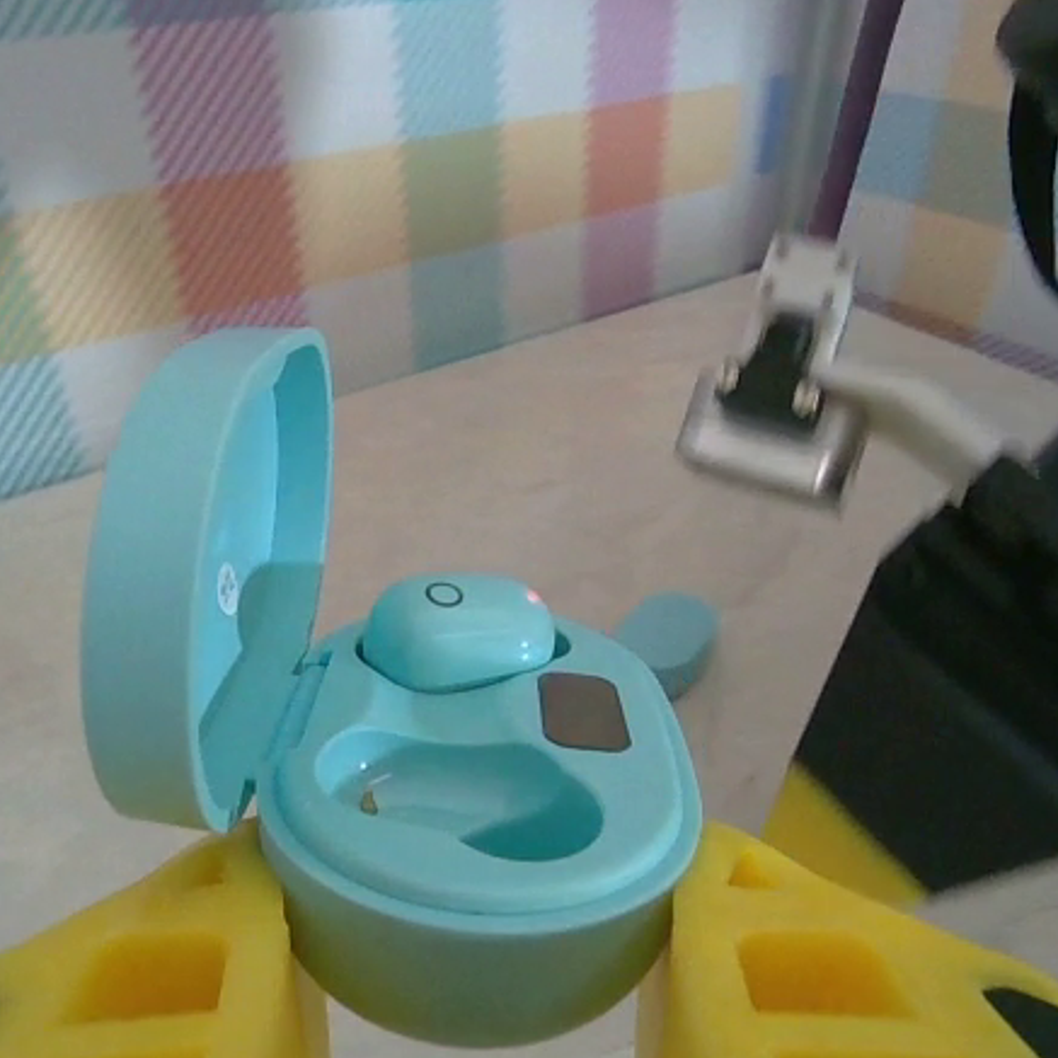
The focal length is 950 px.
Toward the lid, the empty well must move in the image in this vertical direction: up.
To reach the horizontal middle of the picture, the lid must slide right.
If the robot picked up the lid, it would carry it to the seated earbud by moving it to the right in the frame.
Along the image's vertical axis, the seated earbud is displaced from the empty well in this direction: up.
